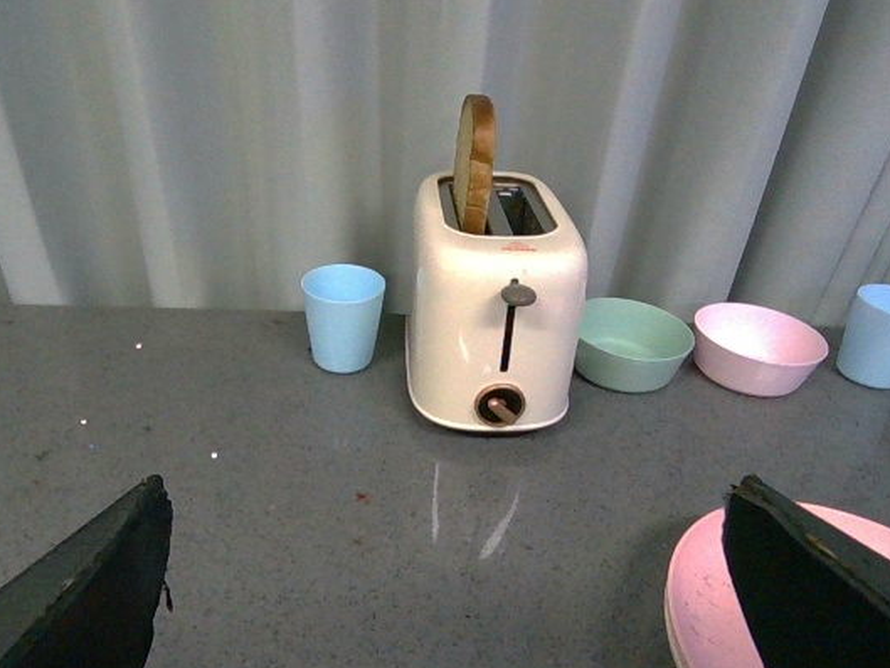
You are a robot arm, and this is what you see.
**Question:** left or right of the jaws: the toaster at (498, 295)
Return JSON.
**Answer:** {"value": "right"}

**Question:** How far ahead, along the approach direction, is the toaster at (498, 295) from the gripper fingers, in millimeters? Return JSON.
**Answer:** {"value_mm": 360}

